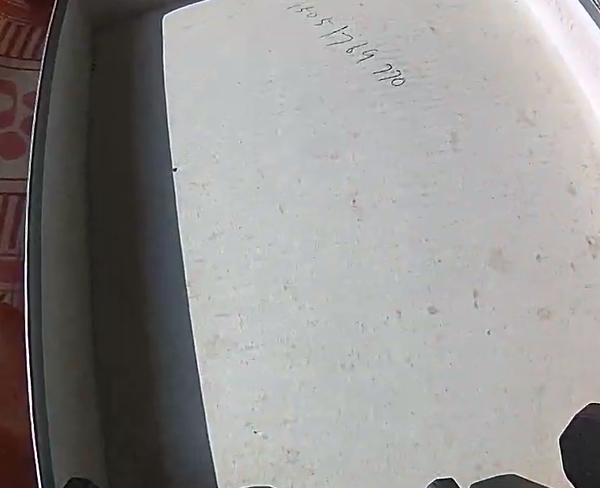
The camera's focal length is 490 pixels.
### For this image, determine the depth of point x=379, y=87. Tell me briefly.
The distance from the camera to point x=379, y=87 is 17.6cm.

### depth from camera for point x=400, y=219
Tell me briefly.
From the viewpoint of this photo, point x=400, y=219 is 15.4cm away.

### Say whether point x=374, y=378 sits closer to the lens than point x=138, y=113 does. Yes or no?
Yes.

### What is the distance between the camera and point x=253, y=308? Tell me briefly.
The photo places point x=253, y=308 at a depth of 14.6cm.

### How far from the camera would you say point x=380, y=99 is? Tell me briefly.
The photo places point x=380, y=99 at a depth of 17.3cm.

### If I drew a straight line from point x=379, y=87 to point x=253, y=308, how long would it be? Tell me briefly.
A string stretched from point x=379, y=87 to point x=253, y=308 would measure 9.6cm.

### the depth at point x=98, y=81? Tell me briefly.
From the lens, point x=98, y=81 is about 19.0cm away.

### Distance of point x=138, y=113 relative to point x=380, y=99? Use a full sentence.
The vector from point x=380, y=99 to point x=138, y=113 has a length of 9.1cm.

